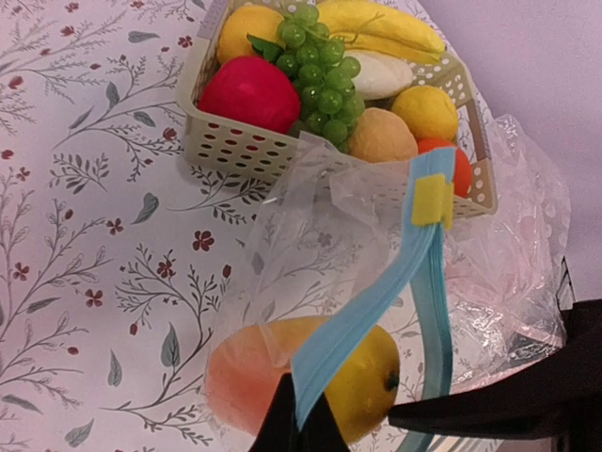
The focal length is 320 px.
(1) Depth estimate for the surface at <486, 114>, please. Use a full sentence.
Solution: The surface at <486, 114> has a depth from the camera of 0.486 m.
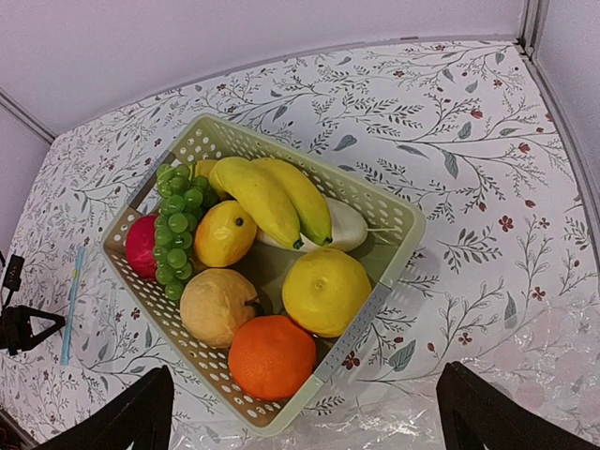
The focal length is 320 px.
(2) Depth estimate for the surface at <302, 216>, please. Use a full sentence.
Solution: The surface at <302, 216> has a depth from the camera of 0.251 m.
